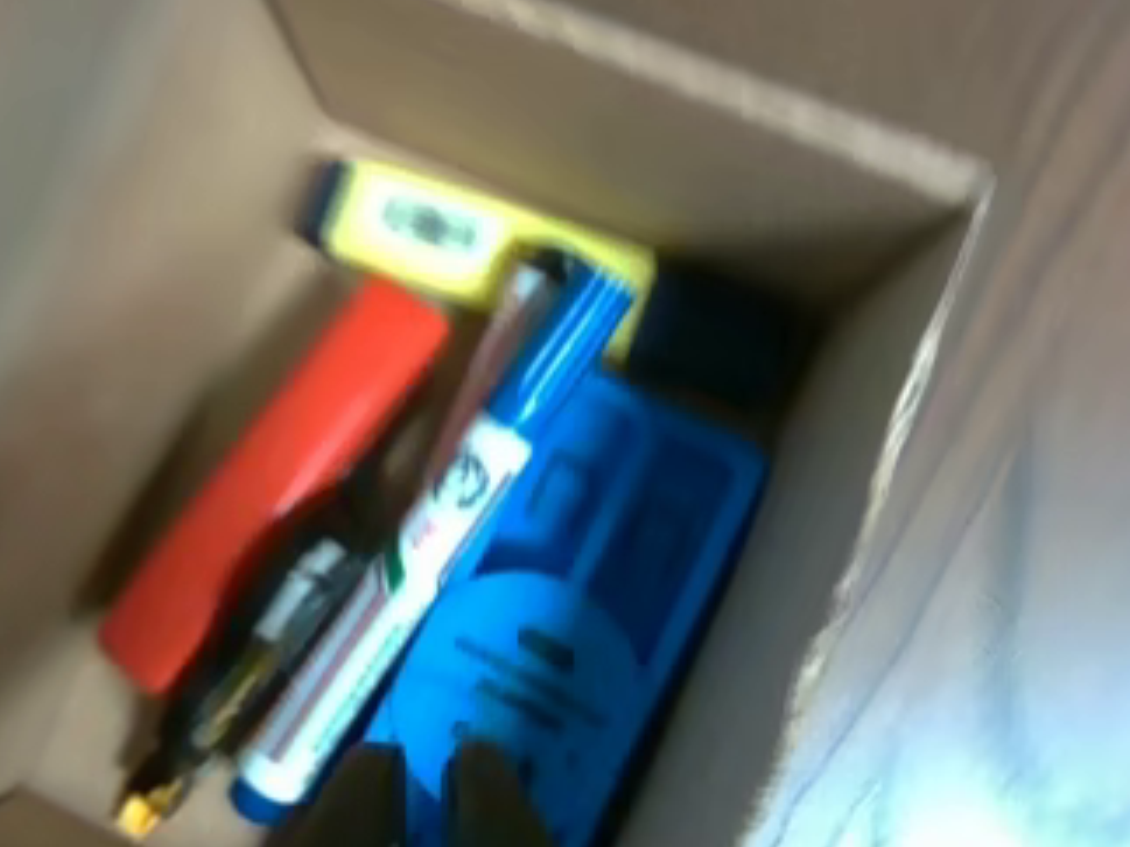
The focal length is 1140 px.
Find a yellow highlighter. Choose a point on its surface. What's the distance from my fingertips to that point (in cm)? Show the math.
Where the fingertips would meet: at (402, 803), depth ≈ 9.5 cm
Yellow highlighter: at (418, 229), depth ≈ 26.4 cm
Ahead = object depth - fingertip depth = 26.4 - 9.5 = 16.9 cm
Right of the fingertips ≈ 0.2 cm
Down from the fingertips ≈ -7.4 cm
Total distance = sqrt(ahead^2 + right^2 + down^2) = sqrt(16.9^2 + 0.2^2 + (-7.4)^2) = 18.5 cm
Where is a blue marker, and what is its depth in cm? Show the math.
Location: (330, 691)
Opposite edges: (247, 817), (607, 275)
Size in the image = sqrt((607 - 247)^2 + (817 - 275)^2) = 651 px
True size ≈ 13.7 cm
Depth = focal length * true size / size in the image = 1140 * 13.7 / 651 = 24.0 cm
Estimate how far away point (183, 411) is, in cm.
27.8
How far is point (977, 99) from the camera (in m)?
0.27
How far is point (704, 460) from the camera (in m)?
0.25
